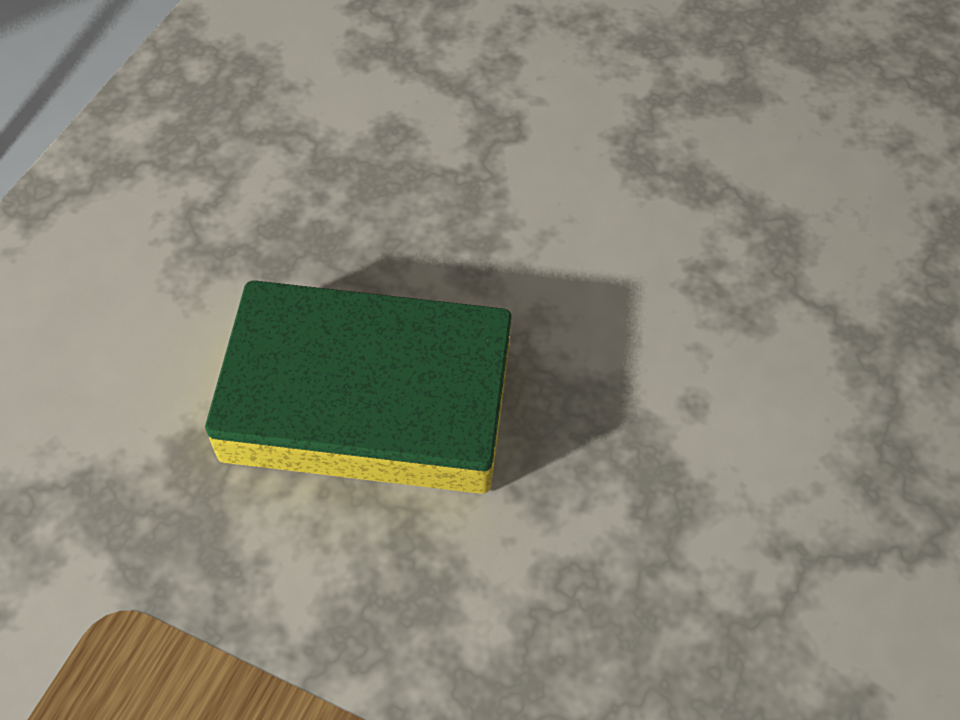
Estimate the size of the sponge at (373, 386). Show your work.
True size: about 9.9 cm
Edges: (221, 368), (501, 402)
Size in pixels = sqrt((501 - 221)^2 + (402 - 368)^2) = 282 px
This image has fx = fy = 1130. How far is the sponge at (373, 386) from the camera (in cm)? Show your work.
Distance from the camera = focal length * true size / size in pixels = 1130 * 9.9 / 282 = 39.7 cm
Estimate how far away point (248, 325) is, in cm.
40.5
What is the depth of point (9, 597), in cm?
37.8
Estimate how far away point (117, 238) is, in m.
0.456
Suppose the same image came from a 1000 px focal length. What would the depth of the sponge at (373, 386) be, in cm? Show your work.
Distance from the camera = focal length * true size / size in pixels = 1000 * 9.9 / 282 = 35.1 cm
